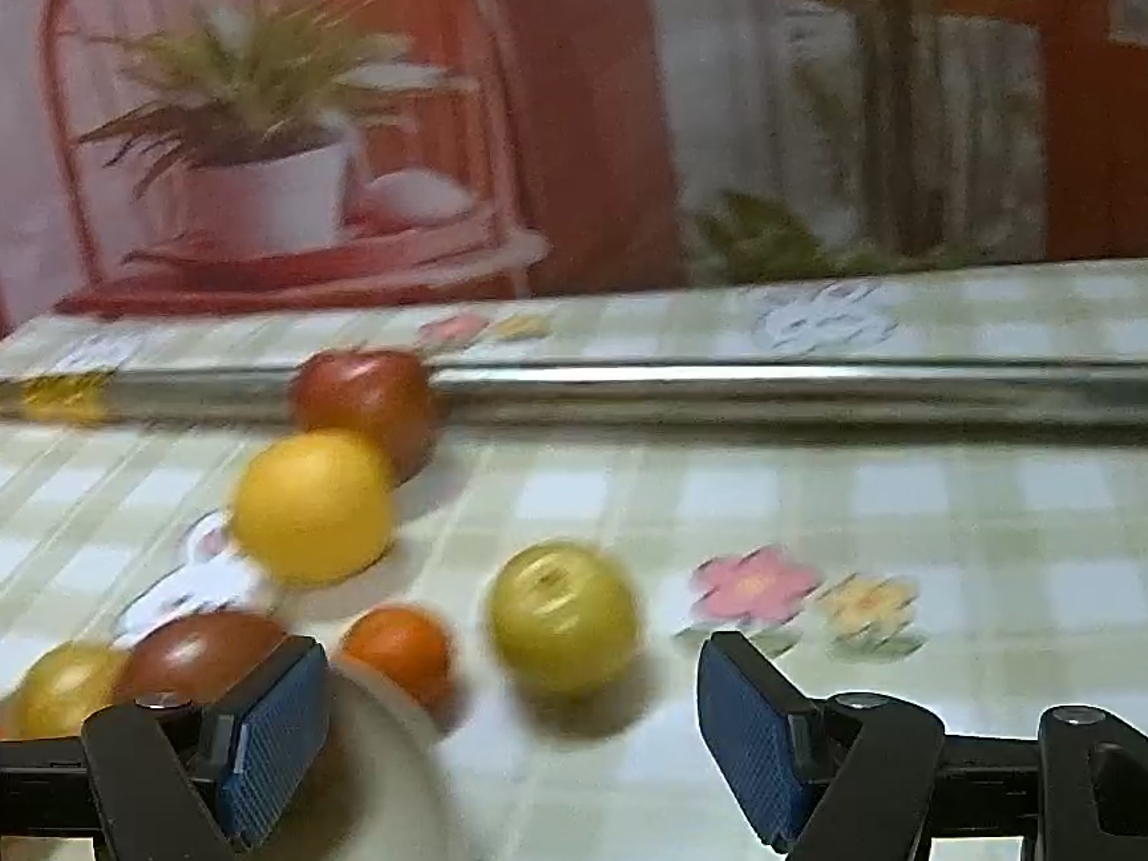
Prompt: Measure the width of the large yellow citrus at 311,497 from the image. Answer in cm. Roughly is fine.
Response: Roughly 6cm.

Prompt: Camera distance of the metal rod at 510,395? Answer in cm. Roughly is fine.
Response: Roughly 43cm.

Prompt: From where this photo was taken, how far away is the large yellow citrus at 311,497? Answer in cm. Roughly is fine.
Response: Roughly 35cm.

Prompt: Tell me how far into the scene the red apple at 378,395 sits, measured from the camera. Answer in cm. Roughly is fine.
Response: Roughly 39cm.

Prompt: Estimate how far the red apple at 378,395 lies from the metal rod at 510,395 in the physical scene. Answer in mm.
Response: Roughly 67mm.

